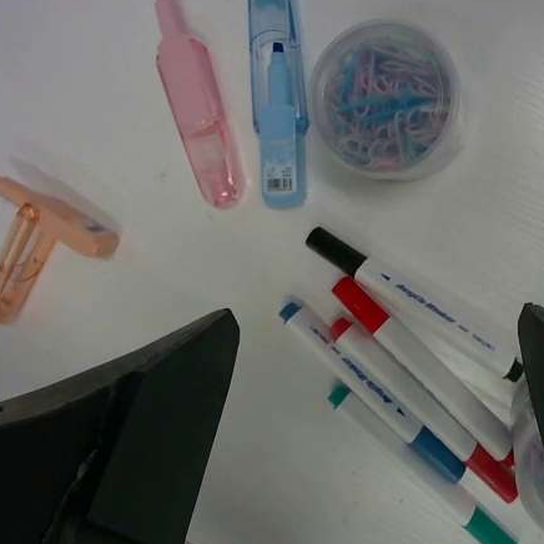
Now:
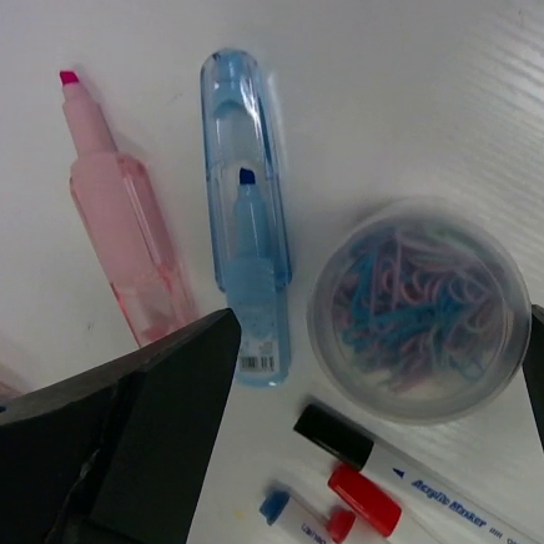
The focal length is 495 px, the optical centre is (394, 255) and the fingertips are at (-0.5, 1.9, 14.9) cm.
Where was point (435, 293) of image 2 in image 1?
[397, 85]
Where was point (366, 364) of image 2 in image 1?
[347, 146]
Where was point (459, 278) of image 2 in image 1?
[416, 81]
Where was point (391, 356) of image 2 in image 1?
[368, 135]
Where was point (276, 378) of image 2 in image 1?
[294, 196]
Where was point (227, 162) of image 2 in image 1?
[264, 38]
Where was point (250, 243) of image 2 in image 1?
[278, 95]
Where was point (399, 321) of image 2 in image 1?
[373, 106]
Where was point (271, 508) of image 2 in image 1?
[288, 311]
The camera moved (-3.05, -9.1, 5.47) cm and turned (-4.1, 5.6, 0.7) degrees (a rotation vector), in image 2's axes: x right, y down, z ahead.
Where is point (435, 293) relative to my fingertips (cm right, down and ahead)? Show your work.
Match in image 1: (397, 85)
Lens distortion: small
Corrected for the turn = (397, 85) rotated by (4.1, -5.6, -0.7) degrees = (346, 44)
Disparity in y = 44 - 293 = -249 px
Pixels from centre = 44 - 255 = -211 px
Depth = (focal length * move down - pixels from centre * move ahead) / disparity = (495 * (-9.1) - (-211) * 5.47) / (-249) = (-4504.5 - (-1154.17)) / (-249) = -3350.33 / (-249) = 13.5 cm
Right of the camera = (x - centre x) * depth / focal length = (435 - 394) * 13.5 / 495 = 1.1 cm
Down from the camera = (y - centre y) * depth / focal length = (293 - 255) * 13.5 / 495 = 1.0 cm
Offset = (right, down, depth) - fingertips = (1.1, 1.0, 13.5) - (-0.5, 1.9, 14.9) = (1.6, -0.9, -1.4) cm
If I closed now, would that point be between the fingertips? maybe
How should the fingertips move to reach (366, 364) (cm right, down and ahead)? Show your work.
Match in image 1: (347, 146)
Lens distortion: small
Corrected for the turn = (347, 146) rotated by (4.1, -5.6, -0.7) degrees = (295, 107)
Disparity in y = 107 - 364 = -257 px
Pixels from centre = 107 - 255 = -148 px
Depth = (focal length * move down - pixels from centre * move ahead) / disparity = (495 * (-9.1) - (-148) * 5.47) / (-257) = (-4504.5 - (-809.56)) / (-257) = -3694.94 / (-257) = 14.4 cm
Right of the camera = (x - centre x) * depth / focal length = (366 - 394) * 14.4 / 495 = -0.8 cm
Down from the camera = (y - centre y) * depth / focal length = (364 - 255) * 14.4 / 495 = 3.2 cm
Offset = (right, down, depth) - fingertips = (-0.8, 3.2, 14.4) - (-0.5, 1.9, 14.9) = (-0.3, 1.3, -0.5) cm
If I closed now, would that point be between the fingertips? yes
